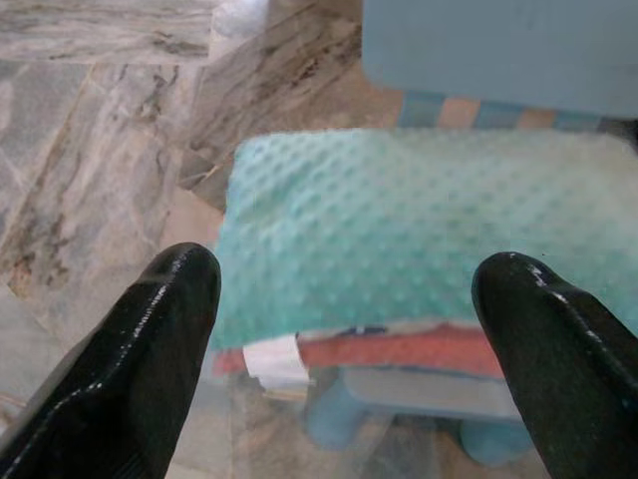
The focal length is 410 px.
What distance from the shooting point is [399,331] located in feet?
1.20

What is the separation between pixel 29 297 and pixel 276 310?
69.7 cm

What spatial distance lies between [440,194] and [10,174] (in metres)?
1.02

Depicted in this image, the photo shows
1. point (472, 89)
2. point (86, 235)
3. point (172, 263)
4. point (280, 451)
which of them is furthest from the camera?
point (86, 235)

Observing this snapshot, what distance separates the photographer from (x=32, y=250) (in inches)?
33.16

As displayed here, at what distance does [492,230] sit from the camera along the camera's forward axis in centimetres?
34.7

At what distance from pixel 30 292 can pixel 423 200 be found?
0.80m

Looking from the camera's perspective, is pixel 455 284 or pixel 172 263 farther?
pixel 455 284

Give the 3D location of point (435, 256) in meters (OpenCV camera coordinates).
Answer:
(0.094, 0.014, 0.340)

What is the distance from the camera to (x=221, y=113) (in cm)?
110.6

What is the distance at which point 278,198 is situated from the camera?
14.89 inches

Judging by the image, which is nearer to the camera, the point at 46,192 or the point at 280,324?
the point at 280,324

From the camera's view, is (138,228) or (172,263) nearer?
(172,263)

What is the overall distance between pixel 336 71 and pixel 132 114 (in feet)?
2.00

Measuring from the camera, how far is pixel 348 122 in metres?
1.13

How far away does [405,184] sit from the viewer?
0.37m

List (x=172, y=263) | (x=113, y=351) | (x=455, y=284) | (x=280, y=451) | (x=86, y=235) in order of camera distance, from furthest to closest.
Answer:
1. (x=86, y=235)
2. (x=280, y=451)
3. (x=455, y=284)
4. (x=172, y=263)
5. (x=113, y=351)

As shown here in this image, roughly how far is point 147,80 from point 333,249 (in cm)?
106.7

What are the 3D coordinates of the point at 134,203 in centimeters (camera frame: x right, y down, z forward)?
(-43.3, -8.6, 92.5)

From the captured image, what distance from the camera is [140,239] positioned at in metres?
0.88

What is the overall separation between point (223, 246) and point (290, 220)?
6.7 centimetres

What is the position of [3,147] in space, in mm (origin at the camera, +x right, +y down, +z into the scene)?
(-779, -228, 983)

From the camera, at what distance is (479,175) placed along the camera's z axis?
37.8 centimetres
